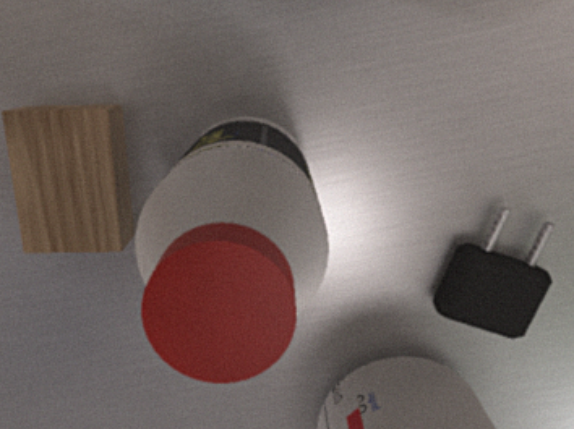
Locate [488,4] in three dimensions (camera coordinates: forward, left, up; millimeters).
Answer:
(228, -73, 76)

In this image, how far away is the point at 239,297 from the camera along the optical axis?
11.4 centimetres

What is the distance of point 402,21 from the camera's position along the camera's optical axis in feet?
0.750

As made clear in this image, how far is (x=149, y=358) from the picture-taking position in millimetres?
261

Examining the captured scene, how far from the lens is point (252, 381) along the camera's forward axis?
0.265 m

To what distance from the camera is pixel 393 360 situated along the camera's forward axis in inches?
10.06

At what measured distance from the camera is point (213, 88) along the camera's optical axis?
233mm

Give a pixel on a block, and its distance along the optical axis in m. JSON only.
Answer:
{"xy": [70, 177], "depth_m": 0.218}

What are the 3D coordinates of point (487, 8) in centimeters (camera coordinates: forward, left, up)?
(22.8, -7.2, 7.4)

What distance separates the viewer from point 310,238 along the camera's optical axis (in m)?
0.143

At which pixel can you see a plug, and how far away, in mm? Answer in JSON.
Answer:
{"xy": [495, 284], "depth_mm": 238}

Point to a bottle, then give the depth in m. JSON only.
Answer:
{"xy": [226, 264], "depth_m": 0.112}

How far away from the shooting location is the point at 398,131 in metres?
0.239
